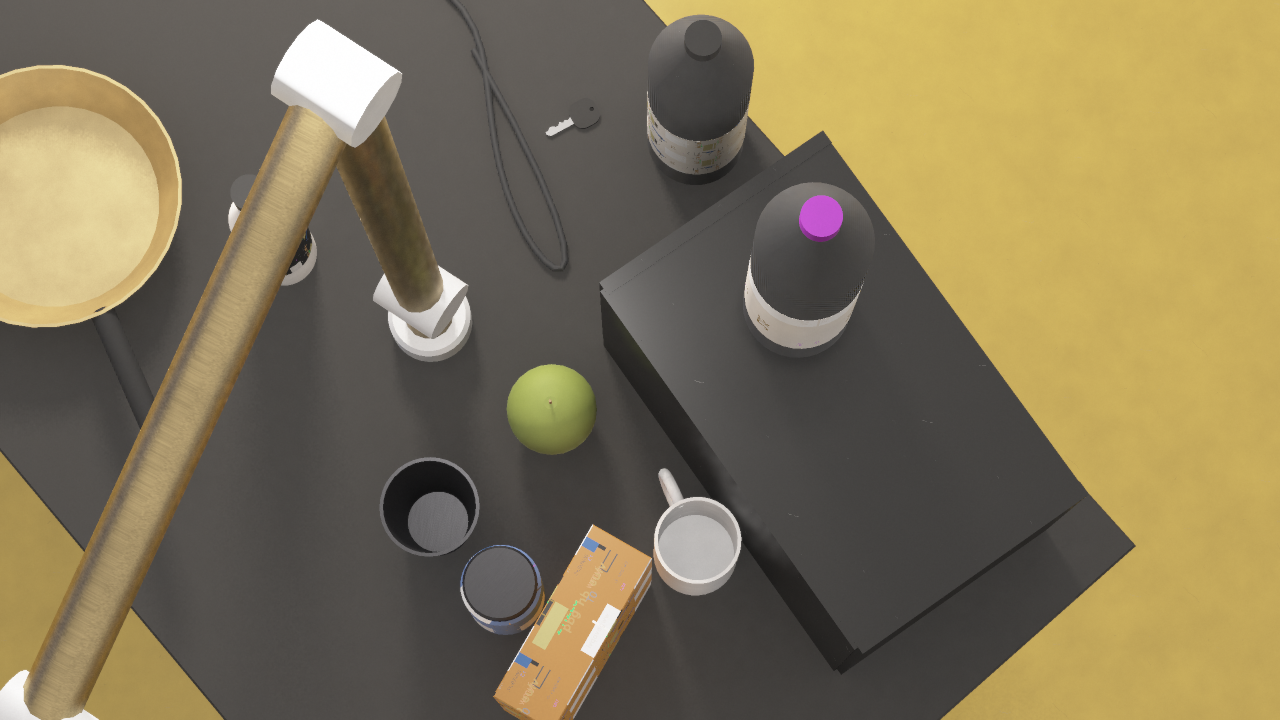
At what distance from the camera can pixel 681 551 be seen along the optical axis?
2469 millimetres

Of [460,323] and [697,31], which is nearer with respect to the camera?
[697,31]

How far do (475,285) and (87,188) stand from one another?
362mm

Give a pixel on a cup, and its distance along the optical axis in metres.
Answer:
(429,507), 2.476 metres

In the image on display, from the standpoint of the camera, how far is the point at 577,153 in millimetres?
2538

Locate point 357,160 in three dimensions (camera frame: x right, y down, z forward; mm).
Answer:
(-186, -131, 1842)

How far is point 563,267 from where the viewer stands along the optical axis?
8.244 ft

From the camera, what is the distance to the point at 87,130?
2.537 meters

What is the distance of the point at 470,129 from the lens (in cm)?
254.2

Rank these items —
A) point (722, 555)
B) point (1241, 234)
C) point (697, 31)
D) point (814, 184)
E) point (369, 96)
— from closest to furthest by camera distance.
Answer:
point (369, 96) < point (814, 184) < point (697, 31) < point (722, 555) < point (1241, 234)

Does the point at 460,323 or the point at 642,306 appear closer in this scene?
the point at 642,306

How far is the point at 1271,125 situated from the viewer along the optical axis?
3162mm

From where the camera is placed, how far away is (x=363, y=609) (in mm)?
2463

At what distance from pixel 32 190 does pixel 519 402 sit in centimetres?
49.3

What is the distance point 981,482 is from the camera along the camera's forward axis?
224.1 cm

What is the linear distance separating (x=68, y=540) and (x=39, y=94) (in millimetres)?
708

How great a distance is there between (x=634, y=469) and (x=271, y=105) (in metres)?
0.470

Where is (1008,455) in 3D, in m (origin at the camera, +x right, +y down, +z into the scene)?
(0.296, 0.077, 2.245)
